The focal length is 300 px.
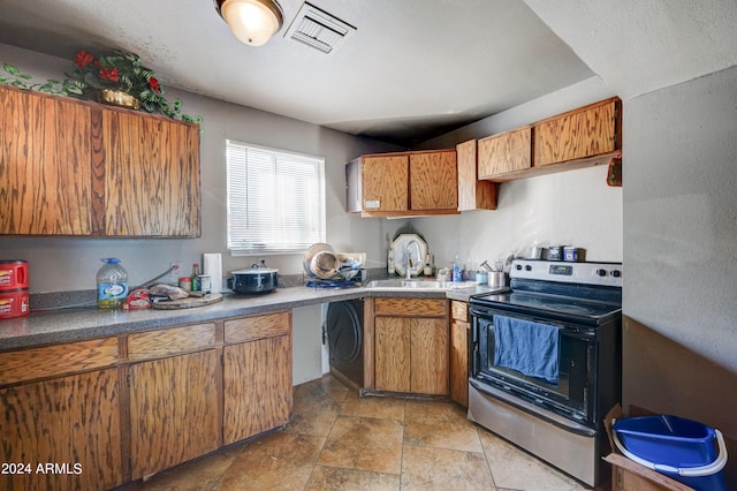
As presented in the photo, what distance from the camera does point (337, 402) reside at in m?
2.53

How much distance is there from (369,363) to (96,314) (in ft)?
6.21

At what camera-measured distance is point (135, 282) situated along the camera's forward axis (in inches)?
82.9

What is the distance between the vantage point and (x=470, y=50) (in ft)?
5.99

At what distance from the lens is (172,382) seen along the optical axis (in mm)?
1688

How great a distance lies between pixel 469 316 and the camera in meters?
2.24

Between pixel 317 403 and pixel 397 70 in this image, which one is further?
pixel 317 403

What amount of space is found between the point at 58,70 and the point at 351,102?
1917mm

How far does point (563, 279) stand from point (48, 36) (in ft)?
11.7

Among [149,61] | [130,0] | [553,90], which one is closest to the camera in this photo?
[130,0]

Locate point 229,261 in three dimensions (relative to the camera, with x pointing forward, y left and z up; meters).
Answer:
(2.54, 1.17, -0.13)

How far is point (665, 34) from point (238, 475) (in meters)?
2.97

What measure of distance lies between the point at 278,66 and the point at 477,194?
1.83 metres

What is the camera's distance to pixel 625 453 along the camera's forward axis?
51.5 inches

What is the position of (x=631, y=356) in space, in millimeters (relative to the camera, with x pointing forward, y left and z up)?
(1642, -1438, -607)

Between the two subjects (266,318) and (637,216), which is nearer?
(637,216)

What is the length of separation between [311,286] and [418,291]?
0.96m

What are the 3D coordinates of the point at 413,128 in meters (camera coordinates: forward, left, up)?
(3.16, -0.48, 1.23)

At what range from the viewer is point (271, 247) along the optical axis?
276 centimetres

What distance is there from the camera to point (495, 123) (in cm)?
278

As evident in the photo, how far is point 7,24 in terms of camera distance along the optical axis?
1.60 metres

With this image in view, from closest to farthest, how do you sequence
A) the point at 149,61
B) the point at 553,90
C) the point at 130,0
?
the point at 130,0 → the point at 149,61 → the point at 553,90

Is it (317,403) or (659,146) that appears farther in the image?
(317,403)
